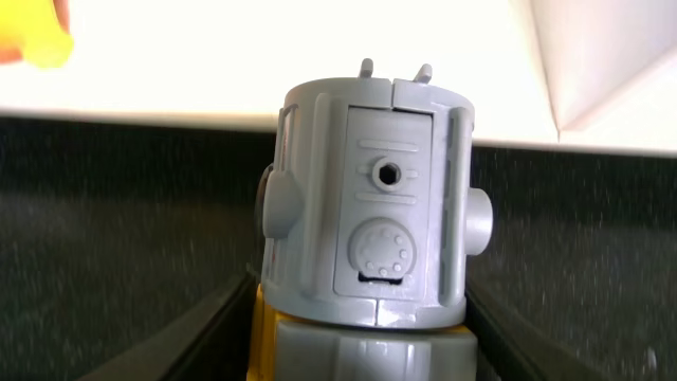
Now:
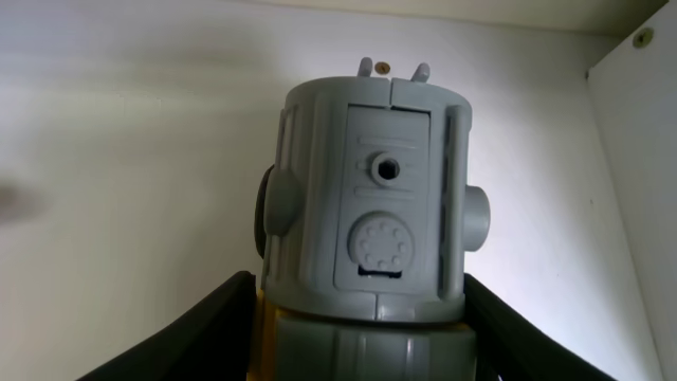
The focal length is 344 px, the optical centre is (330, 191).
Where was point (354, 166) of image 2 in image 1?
moved
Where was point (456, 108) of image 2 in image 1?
moved
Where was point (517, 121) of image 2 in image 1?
out of view
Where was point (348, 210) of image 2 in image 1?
moved
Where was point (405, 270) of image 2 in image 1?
moved
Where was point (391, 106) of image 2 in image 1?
moved
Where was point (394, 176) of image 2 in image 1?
moved
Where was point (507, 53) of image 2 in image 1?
out of view
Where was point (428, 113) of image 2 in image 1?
moved
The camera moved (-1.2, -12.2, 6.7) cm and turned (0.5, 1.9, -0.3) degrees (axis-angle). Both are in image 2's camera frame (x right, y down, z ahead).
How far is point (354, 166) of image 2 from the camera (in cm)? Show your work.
In image 1: it moved, so can't triangulate
Depth ≈ 7.8 cm
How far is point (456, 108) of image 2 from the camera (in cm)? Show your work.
In image 1: it moved, so can't triangulate
Depth ≈ 8.3 cm
